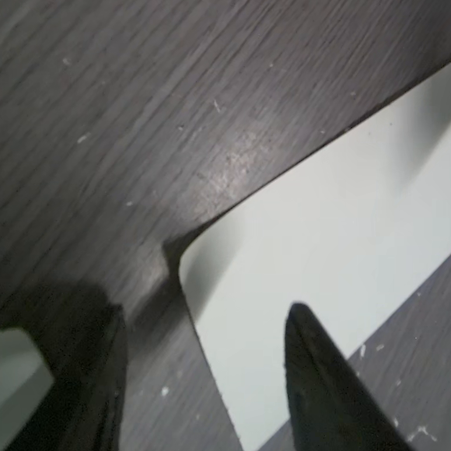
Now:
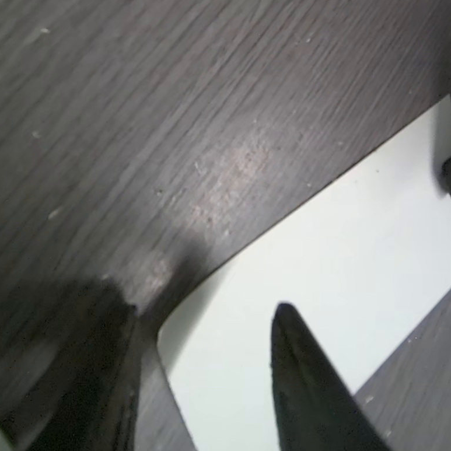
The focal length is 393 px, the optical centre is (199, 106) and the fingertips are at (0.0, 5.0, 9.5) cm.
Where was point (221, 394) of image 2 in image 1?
[238, 328]
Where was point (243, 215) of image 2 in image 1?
[260, 156]
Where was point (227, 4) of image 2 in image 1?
out of view
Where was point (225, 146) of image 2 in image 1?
[242, 87]
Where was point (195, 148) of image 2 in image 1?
[214, 87]
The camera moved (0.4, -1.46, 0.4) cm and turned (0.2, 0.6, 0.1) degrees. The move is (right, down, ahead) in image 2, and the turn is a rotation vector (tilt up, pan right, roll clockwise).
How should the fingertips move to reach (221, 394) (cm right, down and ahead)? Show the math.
Match in image 1: (238, 328)
Lens distortion: small
Corrected for the turn = (238, 328) rotated by (-0.2, -0.6, -0.1) degrees = (234, 330)
Shift in y = 330 − 394 = -64 px
Pixels from centre = 330 − 106 = 224 px
Depth = (focal length × move down − pixels from centre × move ahead) ÷ shift = (393 × (-1.46) − 224 × 0.4) ÷ (-64) = (-573.78 − 89.6) ÷ (-64) = -663.38 ÷ (-64) = 10.4 cm
Right of the camera ≈ 0.6 cm
Down from the camera ≈ 7.1 cm
From the fingertips = (right, down, depth) − fingertips = (0.6, 7.1, 10.4) − (0.0, 5.0, 9.5) = (0.6, 2.1, 0.9) cm
Would closing now pinch that exact spot? no
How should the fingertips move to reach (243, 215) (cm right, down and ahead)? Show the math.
Match in image 1: (260, 156)
Lens distortion: small
Corrected for the turn = (260, 156) rotated by (-0.2, -0.6, -0.1) degrees = (256, 157)
Shift in y = 157 − 215 = -58 px
Pixels from centre = 157 − 106 = 51 px
Depth = (focal length × move down − pixels from centre × move ahead) ÷ shift = (393 × (-1.46) − 51 × 0.4) ÷ (-58) = (-573.78 − 20.4) ÷ (-58) = -594.18 ÷ (-58) = 10.2 cm
Right of the camera = (x − centre x) × depth ÷ focal length = (243 − 199) × 10.2 ÷ 393 = 1.1 cm
Down from the camera = (y − centre y) × depth ÷ focal length = (215 − 106) × 10.2 ÷ 393 = 2.8 cm
From the fingertips = (right, down, depth) − fingertips = (1.1, 2.8, 10.2) − (0.0, 5.0, 9.5) = (1.1, -2.2, 0.7) cm
Would closing now pinch that exact spot? no
